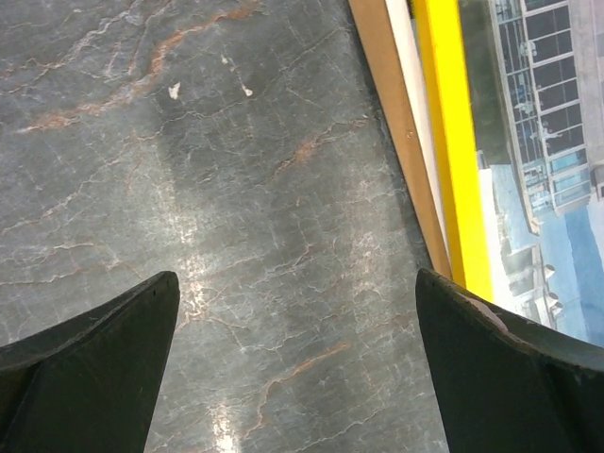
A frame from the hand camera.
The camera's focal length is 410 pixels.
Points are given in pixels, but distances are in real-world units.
- Compute the norm of the vector from point [545, 403] to point [521, 336].
- They're about 0.7 in apart.
- I want to know how far point [123, 127] is from the camera.
- Point [123, 127] sits about 10.5 in away.
- What is the distance between the camera and point [530, 155]?
- Depth: 12.8 in.
- Along the viewing direction, how far away is point [401, 322]?
- It's 13.9 in away.
- What's the camera's distance to point [318, 161]?
- Depth: 11.8 in.
